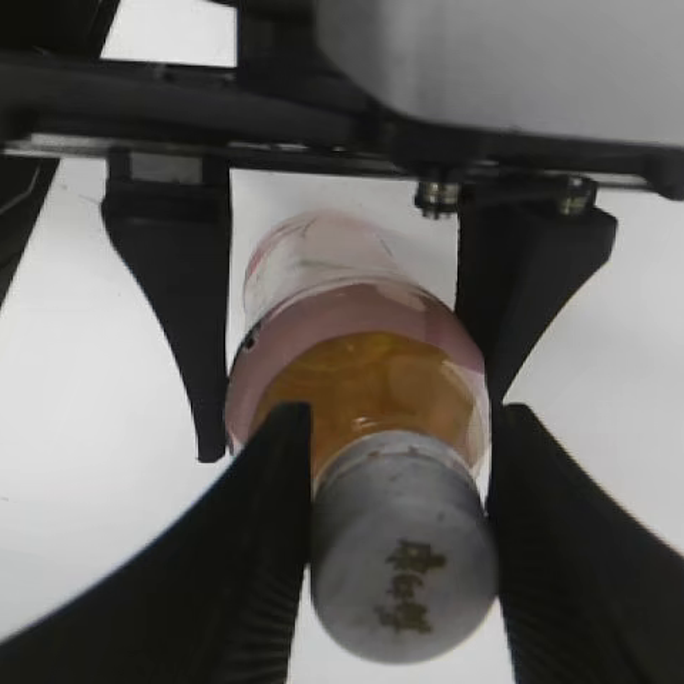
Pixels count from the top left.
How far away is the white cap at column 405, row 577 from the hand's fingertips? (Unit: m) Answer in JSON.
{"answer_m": 0.026}
